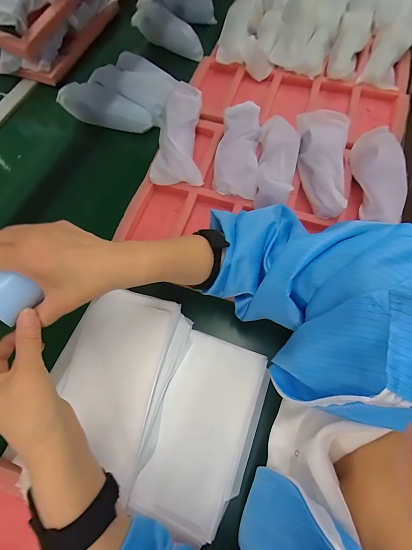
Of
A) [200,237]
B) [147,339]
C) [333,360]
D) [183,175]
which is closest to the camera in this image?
[333,360]

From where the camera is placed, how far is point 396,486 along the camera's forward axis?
0.189 meters

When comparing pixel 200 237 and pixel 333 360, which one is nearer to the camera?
pixel 333 360

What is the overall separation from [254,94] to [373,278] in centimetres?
56.2

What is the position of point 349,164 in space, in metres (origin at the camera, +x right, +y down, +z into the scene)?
(0.254, -0.194, 0.495)

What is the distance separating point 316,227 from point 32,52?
68.4 centimetres

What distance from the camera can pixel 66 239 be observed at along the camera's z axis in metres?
0.259

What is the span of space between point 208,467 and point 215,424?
0.050 meters

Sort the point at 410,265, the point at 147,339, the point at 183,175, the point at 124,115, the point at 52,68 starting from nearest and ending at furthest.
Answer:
the point at 410,265, the point at 147,339, the point at 183,175, the point at 124,115, the point at 52,68

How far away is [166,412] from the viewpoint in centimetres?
40.2

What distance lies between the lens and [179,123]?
484mm

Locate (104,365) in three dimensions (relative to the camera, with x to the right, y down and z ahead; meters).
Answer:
(-0.137, 0.122, 0.380)

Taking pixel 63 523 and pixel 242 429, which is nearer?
pixel 63 523

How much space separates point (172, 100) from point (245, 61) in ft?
0.795

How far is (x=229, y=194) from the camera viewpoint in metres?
0.478

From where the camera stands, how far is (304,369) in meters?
0.274

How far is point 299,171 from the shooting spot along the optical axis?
0.490m

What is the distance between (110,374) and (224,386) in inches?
6.35

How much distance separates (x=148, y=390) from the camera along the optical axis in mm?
387

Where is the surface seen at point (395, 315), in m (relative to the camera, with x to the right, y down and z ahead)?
(0.131, 0.028, 0.193)

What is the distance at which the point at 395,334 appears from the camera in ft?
0.626

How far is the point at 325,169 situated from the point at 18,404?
49.0 cm

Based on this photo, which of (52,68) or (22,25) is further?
(52,68)
